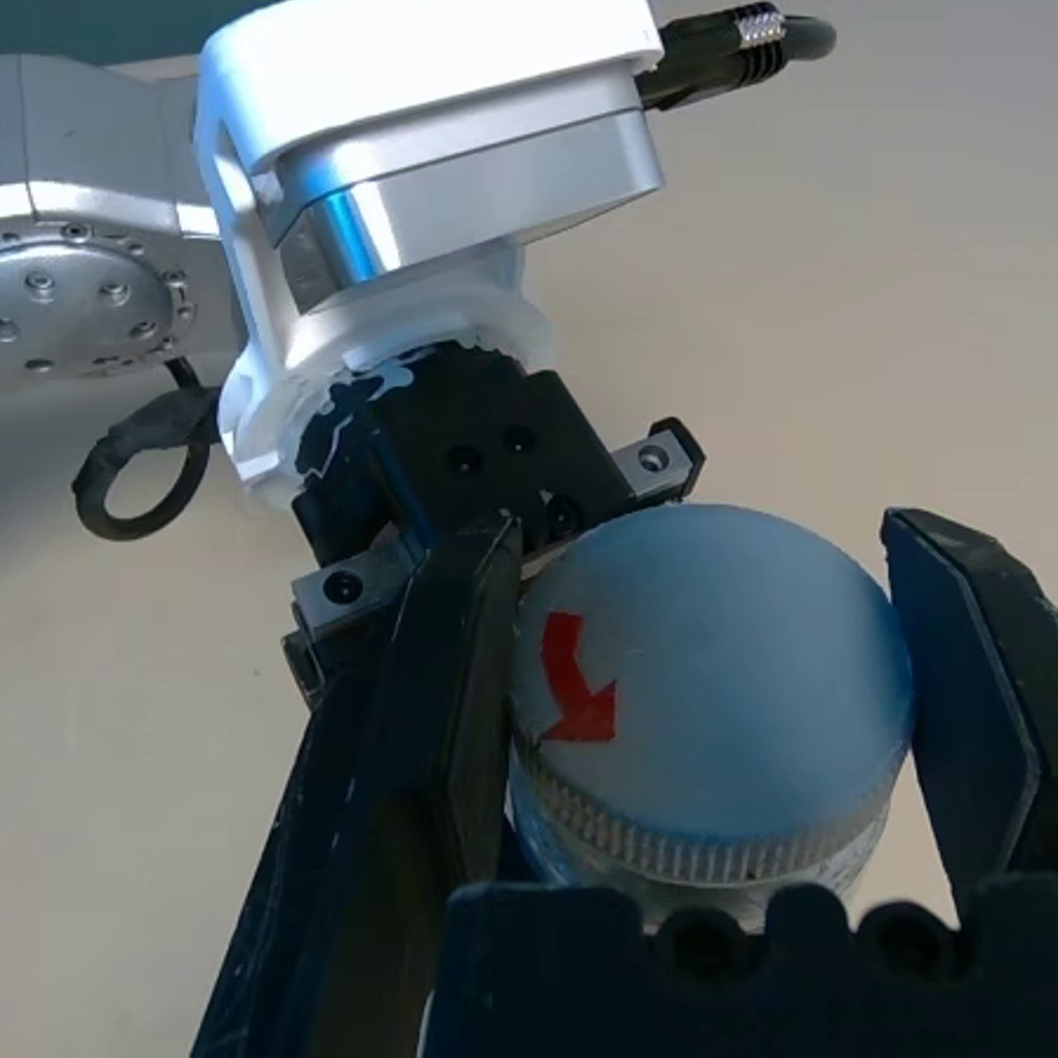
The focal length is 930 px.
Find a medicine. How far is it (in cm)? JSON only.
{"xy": [715, 663], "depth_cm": 11.0}
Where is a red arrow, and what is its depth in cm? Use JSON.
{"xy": [587, 715], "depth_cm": 10.7}
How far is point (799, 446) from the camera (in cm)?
40.1
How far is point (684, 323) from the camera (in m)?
0.46
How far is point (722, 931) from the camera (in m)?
0.06
